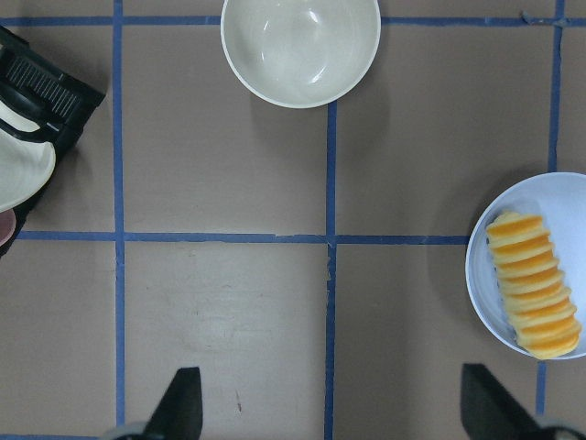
Camera-to-bread at pixel 533,296 range?
Options: 36 inches | 17 inches
Answer:
17 inches
Can you estimate how far the bread at pixel 533,296 is from the spot at pixel 129,138?
Options: 18 inches | 30 inches
Answer:
18 inches
Distance of the spot at pixel 335,272 from camera < 32 inches?
Options: Yes | No
Answer:
Yes
What depth would a depth sensor at the camera report for the spot at pixel 59,135?
Options: 9 inches | 18 inches
Answer:
18 inches
How far does the spot at pixel 137,282 lie from the point of view of this shot?
Options: 10 inches | 19 inches
Answer:
19 inches
The spot at pixel 385,27 — depth?
Options: 18 inches | 13 inches | 26 inches
Answer:
18 inches
